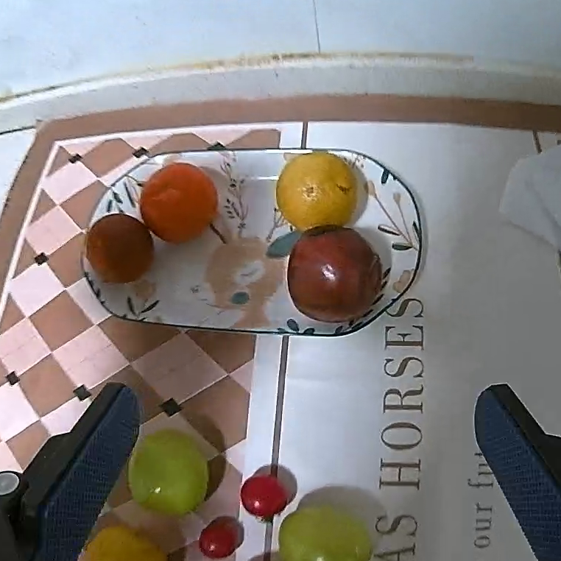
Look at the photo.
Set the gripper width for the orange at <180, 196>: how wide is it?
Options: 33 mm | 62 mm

62 mm

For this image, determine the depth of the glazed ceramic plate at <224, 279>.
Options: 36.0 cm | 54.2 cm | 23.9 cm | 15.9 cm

36.0 cm

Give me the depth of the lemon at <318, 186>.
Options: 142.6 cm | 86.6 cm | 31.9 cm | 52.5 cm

31.9 cm

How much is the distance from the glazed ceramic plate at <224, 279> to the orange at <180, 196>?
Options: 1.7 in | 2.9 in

2.9 in

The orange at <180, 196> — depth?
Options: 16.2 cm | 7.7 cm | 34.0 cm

34.0 cm

